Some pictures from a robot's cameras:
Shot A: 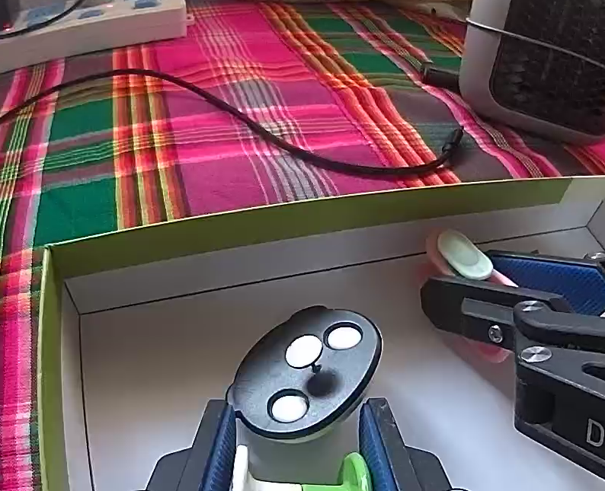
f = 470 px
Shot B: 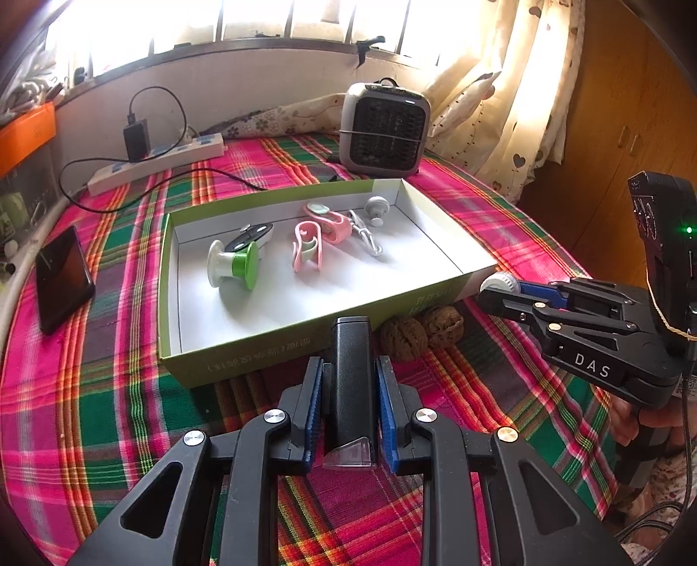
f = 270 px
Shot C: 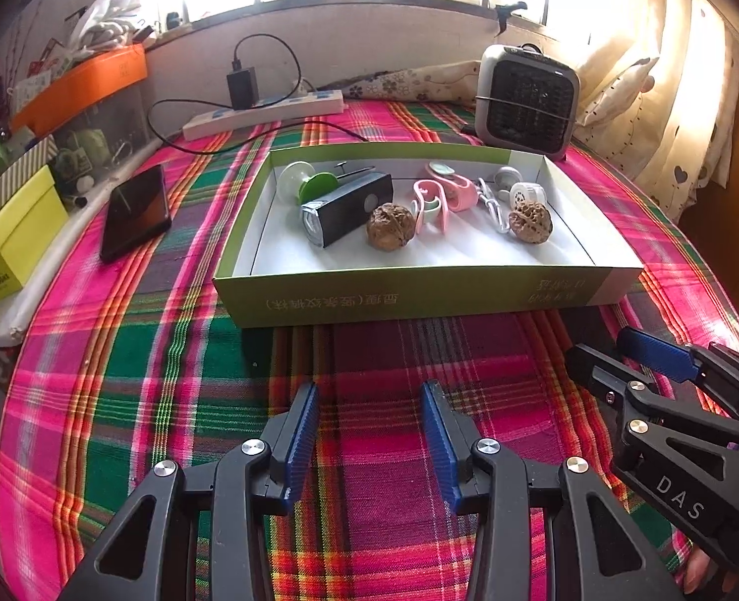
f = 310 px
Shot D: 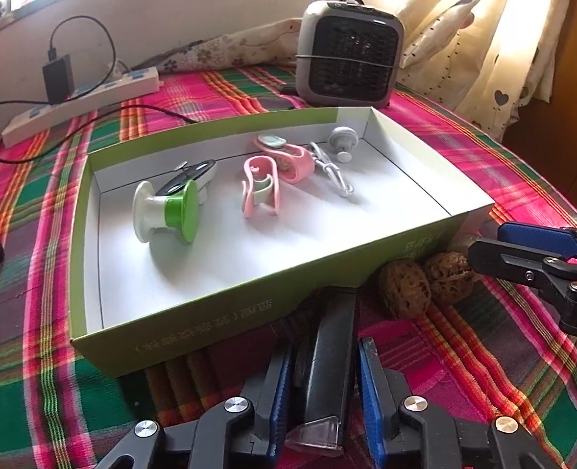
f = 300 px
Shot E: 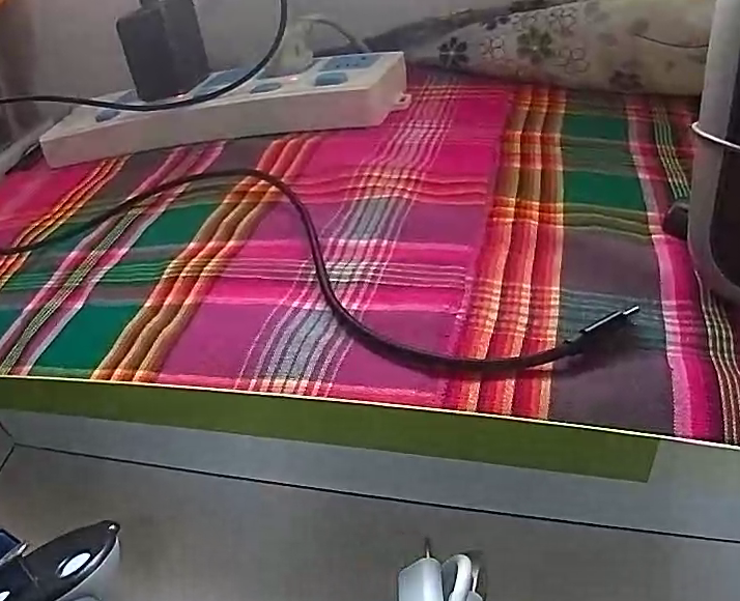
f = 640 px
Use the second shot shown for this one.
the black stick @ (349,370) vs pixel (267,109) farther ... pixel (267,109)
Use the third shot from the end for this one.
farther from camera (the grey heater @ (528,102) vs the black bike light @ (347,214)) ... the grey heater
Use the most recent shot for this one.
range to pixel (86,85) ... 54.2 centimeters
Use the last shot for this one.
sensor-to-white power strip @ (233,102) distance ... 37.2 centimeters
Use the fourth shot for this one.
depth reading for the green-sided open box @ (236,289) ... 10.5 centimeters
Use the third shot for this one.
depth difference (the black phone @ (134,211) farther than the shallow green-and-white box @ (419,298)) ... 8.2 centimeters
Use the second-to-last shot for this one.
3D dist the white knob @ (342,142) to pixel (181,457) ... 23.3 centimeters
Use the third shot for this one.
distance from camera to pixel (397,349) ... 14.2 centimeters
